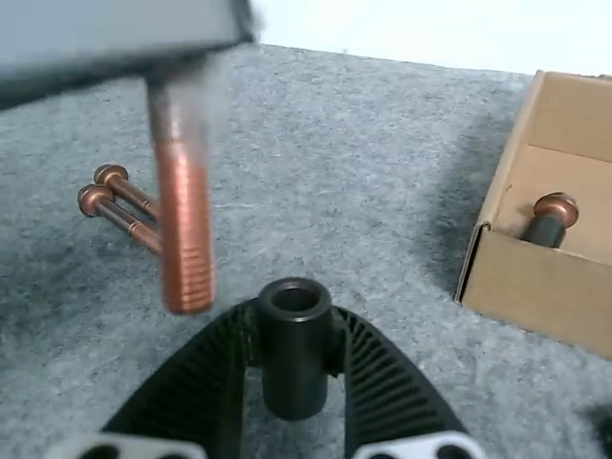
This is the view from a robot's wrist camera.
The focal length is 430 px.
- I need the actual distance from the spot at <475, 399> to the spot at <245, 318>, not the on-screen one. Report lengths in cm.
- Somewhere around 10.6 centimeters.
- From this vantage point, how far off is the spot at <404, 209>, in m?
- The depth is 0.252 meters.
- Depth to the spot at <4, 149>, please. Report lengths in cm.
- That's 31.4 centimeters.
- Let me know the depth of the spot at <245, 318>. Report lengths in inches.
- Around 4.4 inches.
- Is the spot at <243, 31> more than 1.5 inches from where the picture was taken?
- Yes.
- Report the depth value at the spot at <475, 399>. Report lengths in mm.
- Looks like 168 millimeters.
